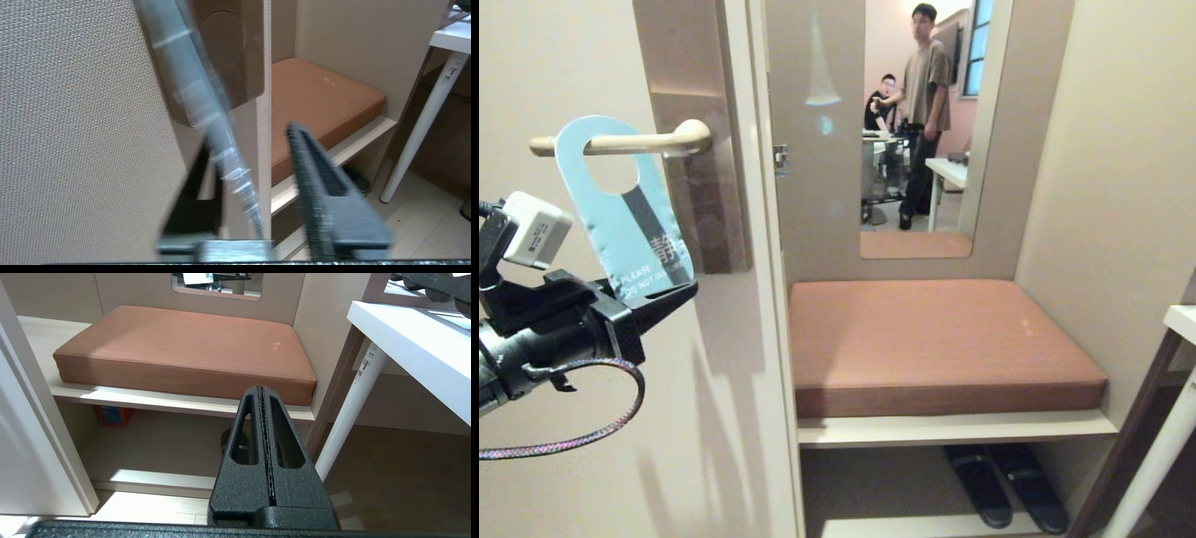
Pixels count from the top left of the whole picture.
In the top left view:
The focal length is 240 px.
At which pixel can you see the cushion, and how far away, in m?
(323, 96), 0.773 m

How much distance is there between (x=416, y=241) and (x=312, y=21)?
0.914m

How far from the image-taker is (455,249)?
86.6 centimetres

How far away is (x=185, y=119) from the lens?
0.170 m

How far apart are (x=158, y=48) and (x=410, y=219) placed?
1.169 m

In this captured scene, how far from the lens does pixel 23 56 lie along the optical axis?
0.362 feet

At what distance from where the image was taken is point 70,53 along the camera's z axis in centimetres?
12.0

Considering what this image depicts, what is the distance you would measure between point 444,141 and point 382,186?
0.518 metres

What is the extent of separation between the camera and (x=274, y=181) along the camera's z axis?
1.961ft

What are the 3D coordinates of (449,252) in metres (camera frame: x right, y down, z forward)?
(0.767, 0.424, 0.857)

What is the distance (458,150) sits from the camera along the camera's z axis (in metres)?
1.204

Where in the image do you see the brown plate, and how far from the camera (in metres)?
(235, 56), 0.162 metres

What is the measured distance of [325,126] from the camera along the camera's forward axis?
658 millimetres

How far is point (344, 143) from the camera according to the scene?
0.724 m

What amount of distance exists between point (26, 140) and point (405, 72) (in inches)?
34.15

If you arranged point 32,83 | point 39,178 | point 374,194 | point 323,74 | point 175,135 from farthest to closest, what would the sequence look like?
point 374,194 > point 323,74 > point 175,135 > point 39,178 > point 32,83

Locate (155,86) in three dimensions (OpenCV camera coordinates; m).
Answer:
(-0.053, -0.032, 0.156)

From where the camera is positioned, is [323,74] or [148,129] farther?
[323,74]

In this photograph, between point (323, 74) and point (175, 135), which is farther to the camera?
point (323, 74)
